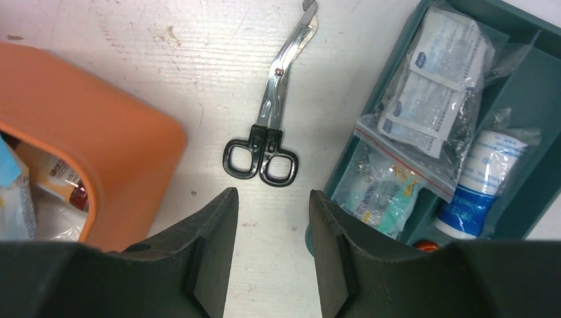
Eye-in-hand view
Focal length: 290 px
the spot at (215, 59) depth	22 cm
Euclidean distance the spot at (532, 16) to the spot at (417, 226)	16 cm
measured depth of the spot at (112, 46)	22 cm
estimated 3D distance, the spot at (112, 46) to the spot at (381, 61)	21 cm
